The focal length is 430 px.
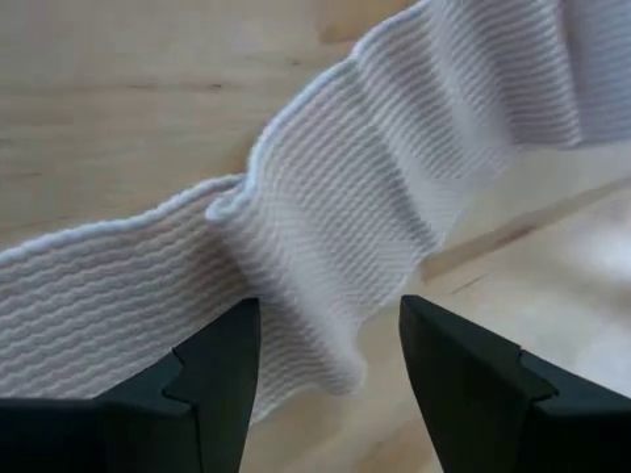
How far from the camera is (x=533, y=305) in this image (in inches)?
8.65

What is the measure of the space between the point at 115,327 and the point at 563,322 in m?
0.236

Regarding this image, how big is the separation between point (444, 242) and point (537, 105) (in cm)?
5.9

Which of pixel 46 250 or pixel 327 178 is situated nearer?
pixel 46 250

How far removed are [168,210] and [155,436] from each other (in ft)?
0.225

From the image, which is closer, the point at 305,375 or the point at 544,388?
the point at 544,388

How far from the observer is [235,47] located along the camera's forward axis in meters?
0.104

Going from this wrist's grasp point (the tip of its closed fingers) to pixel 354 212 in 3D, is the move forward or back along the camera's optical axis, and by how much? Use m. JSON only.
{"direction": "forward", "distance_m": 0.024}

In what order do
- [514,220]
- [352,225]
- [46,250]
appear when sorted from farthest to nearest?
1. [514,220]
2. [352,225]
3. [46,250]

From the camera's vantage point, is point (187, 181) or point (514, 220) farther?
point (514, 220)

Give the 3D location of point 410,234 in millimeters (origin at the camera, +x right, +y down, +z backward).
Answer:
(33, -1, -151)

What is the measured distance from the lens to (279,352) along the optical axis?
123 mm

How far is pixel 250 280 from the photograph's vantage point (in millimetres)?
109

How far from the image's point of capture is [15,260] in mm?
86

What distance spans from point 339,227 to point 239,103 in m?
0.048

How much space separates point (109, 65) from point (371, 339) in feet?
0.394

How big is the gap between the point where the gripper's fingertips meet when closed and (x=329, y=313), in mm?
17

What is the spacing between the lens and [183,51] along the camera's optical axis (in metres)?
0.097

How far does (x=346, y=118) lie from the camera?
125 mm

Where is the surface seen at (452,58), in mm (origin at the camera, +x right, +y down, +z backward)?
(45, -58, -142)

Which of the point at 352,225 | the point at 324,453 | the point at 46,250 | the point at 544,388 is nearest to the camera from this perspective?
the point at 544,388

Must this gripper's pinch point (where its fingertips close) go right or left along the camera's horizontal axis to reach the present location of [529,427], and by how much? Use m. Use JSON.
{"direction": "right", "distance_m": 0.026}

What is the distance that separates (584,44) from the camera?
0.495 ft

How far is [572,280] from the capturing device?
0.238m

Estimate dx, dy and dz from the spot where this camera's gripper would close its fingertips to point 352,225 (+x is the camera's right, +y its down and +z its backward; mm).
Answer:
(9, -23, -24)

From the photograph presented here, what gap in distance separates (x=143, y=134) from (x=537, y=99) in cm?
13.7

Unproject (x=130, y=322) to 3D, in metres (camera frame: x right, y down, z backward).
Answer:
(-0.046, 0.021, -0.102)
